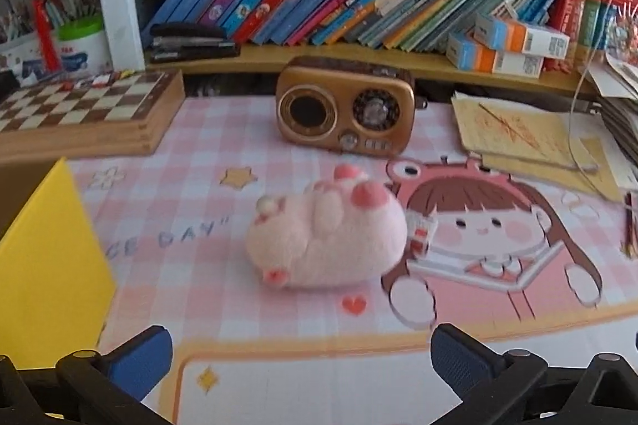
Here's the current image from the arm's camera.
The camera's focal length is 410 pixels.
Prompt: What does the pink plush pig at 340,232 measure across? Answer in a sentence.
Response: A grasp on the pink plush pig at 340,232 requires a jaw opening of about 6.8 cm.

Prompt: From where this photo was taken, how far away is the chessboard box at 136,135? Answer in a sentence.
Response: The camera's distance to the chessboard box at 136,135 comes out to 40.7 cm.

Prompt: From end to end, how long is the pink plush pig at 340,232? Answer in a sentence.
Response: At its longest, the pink plush pig at 340,232 measures roughly 10.2 cm.

